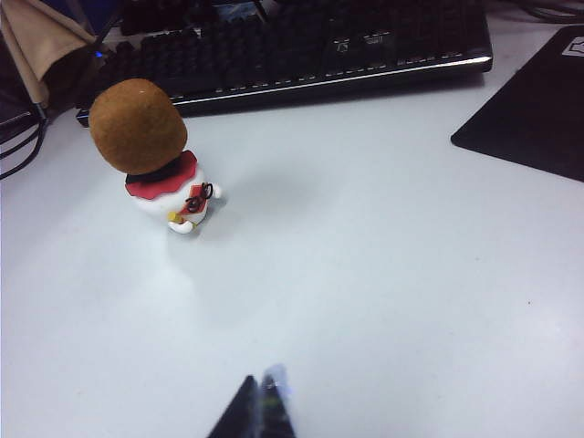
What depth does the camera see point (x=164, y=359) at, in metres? roughly 0.237 metres
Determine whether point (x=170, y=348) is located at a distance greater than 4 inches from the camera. yes
